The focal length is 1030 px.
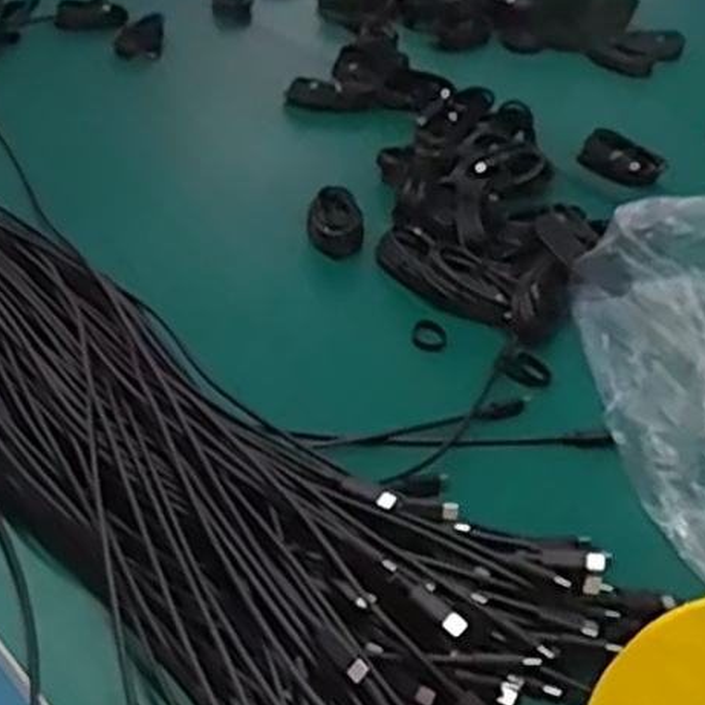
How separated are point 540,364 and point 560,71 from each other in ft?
1.655

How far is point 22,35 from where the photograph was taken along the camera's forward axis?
3.336 ft

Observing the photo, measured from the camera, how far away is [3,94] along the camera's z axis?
942 millimetres

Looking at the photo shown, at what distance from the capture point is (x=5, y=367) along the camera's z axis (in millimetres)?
549

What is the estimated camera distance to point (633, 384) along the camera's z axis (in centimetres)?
62.9

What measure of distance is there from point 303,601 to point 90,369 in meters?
0.187

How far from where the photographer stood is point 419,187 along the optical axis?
0.777 metres

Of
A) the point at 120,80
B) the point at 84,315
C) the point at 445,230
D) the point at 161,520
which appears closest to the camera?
the point at 161,520

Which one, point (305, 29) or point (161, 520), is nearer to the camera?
point (161, 520)

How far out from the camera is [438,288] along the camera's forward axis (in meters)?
0.705

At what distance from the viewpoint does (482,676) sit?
1.401 ft

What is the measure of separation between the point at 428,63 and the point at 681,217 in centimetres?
45.0

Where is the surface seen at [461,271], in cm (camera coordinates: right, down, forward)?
(7.2, -5.4, 70.4)

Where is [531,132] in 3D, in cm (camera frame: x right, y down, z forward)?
(15.3, -18.9, 92.0)

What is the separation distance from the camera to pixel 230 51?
1076 millimetres

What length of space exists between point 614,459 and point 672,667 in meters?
0.360

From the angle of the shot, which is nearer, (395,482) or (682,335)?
(395,482)

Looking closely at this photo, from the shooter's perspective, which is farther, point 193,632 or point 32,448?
point 32,448

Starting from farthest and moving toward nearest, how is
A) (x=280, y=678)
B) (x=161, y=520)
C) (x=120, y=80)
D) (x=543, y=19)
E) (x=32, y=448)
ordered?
(x=543, y=19) → (x=120, y=80) → (x=32, y=448) → (x=161, y=520) → (x=280, y=678)

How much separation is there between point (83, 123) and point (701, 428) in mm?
682

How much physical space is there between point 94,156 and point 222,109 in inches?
6.08

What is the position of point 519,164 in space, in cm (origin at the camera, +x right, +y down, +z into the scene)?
(13.1, -14.8, 84.0)

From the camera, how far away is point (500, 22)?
110.9cm
